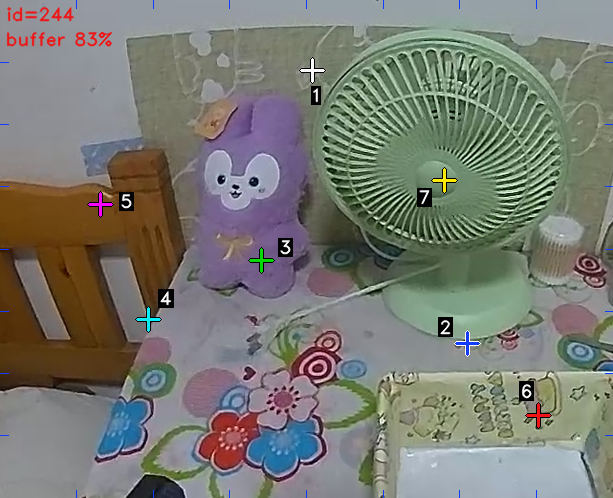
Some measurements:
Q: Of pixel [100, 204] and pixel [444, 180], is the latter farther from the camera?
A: Nope
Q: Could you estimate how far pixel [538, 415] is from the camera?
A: 444 mm
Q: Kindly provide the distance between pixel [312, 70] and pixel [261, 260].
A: 224 mm
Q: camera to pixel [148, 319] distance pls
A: 845 mm
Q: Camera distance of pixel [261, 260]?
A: 669 mm
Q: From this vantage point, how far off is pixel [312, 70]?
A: 655 mm
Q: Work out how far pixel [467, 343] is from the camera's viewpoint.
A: 601 mm
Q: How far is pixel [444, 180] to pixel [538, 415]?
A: 210 mm
